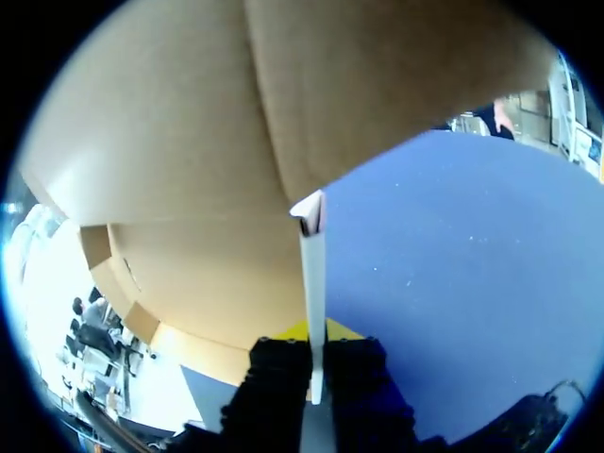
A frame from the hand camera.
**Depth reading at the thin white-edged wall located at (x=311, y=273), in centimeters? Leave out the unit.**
6.4

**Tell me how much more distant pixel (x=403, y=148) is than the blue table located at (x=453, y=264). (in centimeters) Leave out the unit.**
19.5

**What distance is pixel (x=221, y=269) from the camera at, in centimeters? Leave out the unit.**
10.4

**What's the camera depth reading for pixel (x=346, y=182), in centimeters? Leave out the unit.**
34.3

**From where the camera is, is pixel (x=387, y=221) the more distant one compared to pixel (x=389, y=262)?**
Yes

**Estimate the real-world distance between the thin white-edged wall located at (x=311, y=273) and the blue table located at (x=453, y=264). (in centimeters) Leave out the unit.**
16.3

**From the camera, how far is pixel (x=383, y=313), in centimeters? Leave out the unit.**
16.0

